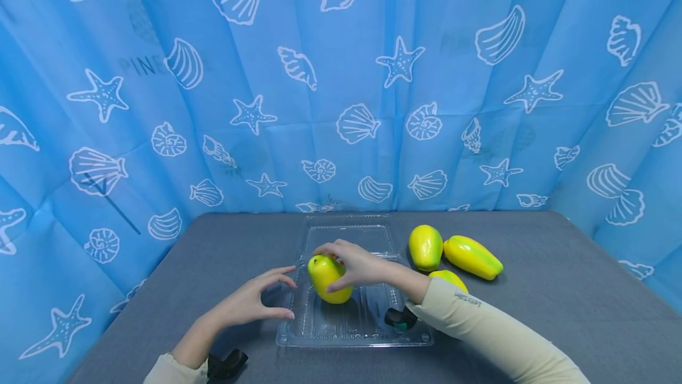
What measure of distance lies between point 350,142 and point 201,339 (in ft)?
1.574

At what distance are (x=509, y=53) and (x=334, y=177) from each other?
447mm

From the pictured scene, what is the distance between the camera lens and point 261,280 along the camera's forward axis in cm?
41.4

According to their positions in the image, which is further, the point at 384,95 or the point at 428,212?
the point at 428,212

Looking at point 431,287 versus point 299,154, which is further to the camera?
point 299,154

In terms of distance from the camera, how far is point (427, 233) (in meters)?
0.537

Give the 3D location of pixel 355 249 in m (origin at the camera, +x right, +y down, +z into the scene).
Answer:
(0.029, 0.102, 0.396)

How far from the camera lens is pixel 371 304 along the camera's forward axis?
47.0 cm

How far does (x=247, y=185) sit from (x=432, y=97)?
0.506 meters

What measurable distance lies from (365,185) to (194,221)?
1.620 ft

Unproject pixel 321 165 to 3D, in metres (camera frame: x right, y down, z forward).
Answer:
(-0.038, -0.071, 0.632)

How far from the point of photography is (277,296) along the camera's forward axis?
0.495 m

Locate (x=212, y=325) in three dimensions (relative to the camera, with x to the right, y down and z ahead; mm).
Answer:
(-171, 206, 350)

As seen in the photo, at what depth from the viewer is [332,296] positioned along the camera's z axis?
45.1 cm

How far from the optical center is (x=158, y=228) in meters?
0.602

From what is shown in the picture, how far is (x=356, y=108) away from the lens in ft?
1.786

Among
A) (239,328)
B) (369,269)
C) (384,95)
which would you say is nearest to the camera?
(369,269)

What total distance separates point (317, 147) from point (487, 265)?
448 millimetres

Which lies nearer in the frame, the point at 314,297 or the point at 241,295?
the point at 241,295

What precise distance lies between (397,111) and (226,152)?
1.381ft

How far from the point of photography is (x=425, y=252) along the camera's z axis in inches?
20.11

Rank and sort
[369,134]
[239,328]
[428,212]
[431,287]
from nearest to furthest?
[431,287], [239,328], [369,134], [428,212]

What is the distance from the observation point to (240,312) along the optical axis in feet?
1.199
